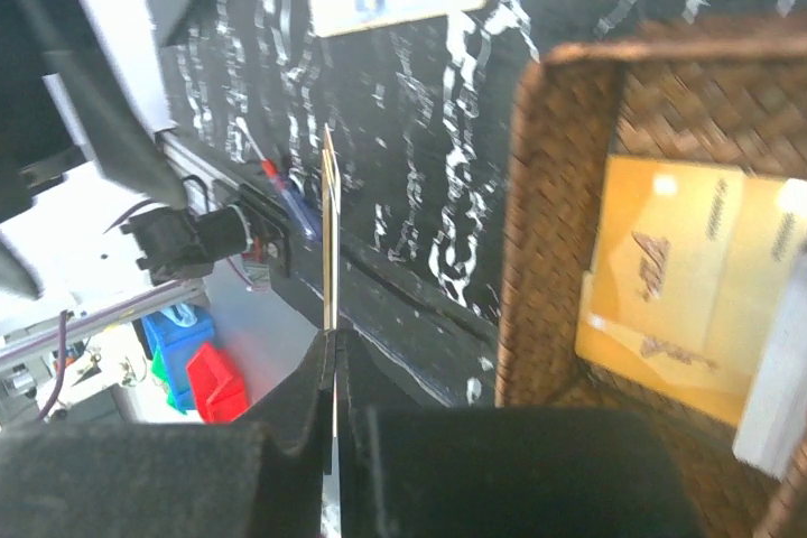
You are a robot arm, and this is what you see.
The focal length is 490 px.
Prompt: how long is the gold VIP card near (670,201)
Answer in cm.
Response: That's around 8.4 cm.

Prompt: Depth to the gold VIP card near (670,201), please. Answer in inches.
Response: Its depth is about 8.4 in.

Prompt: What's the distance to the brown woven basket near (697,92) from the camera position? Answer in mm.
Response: Its depth is about 197 mm.

